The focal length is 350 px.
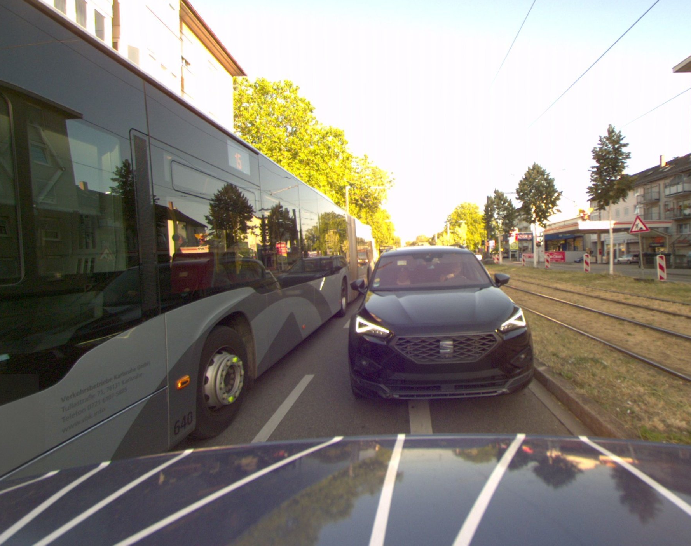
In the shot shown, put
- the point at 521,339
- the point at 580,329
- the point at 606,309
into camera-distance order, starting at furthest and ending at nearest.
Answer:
the point at 606,309 → the point at 580,329 → the point at 521,339

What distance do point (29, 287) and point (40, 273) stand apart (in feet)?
0.63

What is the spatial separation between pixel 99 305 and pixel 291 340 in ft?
10.4

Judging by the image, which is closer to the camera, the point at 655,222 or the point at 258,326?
the point at 258,326

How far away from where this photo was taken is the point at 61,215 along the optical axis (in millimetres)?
2062

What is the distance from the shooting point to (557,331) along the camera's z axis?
6.37m

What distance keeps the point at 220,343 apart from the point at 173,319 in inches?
45.7

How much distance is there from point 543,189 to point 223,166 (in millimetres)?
26142

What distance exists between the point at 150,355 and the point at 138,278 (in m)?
0.51

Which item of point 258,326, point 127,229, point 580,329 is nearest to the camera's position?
point 127,229

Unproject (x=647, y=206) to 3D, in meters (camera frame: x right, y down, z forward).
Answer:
(44.18, -9.61, 44.61)

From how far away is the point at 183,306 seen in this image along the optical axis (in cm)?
321

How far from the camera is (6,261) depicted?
1.79 metres

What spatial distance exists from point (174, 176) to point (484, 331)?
2825 millimetres

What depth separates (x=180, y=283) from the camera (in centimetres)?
328

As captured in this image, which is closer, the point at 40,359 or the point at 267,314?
the point at 40,359

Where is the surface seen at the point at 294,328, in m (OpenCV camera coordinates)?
(-0.63, 0.76, 5.13)

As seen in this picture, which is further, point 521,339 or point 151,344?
point 521,339

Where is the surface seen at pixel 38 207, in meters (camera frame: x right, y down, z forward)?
(-1.40, -0.31, 1.92)

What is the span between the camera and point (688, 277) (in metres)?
17.7

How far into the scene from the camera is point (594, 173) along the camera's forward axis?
51.3 feet

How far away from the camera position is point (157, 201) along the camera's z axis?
259 cm

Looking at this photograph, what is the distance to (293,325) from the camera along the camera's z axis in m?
5.27
